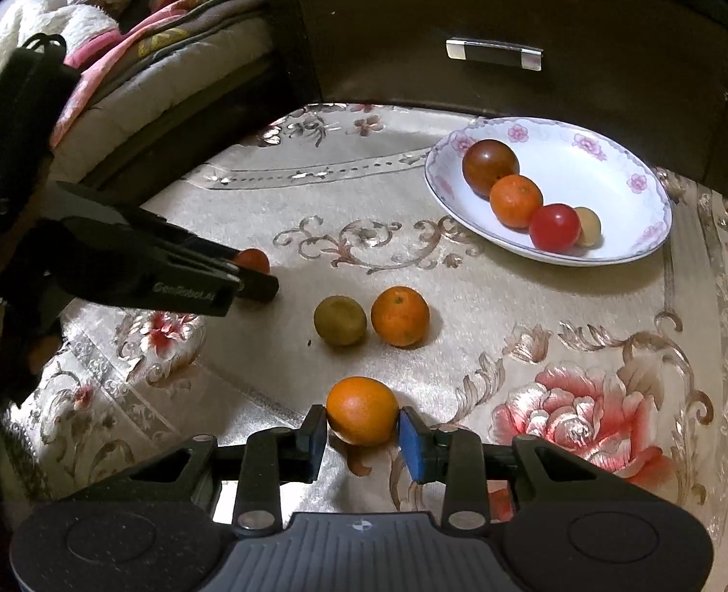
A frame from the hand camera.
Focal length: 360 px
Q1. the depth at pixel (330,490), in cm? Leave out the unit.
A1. 14.6

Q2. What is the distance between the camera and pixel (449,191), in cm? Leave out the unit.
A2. 23.2

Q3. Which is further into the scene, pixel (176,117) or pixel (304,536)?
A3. pixel (176,117)

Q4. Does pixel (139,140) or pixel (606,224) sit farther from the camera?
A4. pixel (139,140)

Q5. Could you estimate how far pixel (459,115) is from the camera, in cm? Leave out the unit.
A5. 32.7

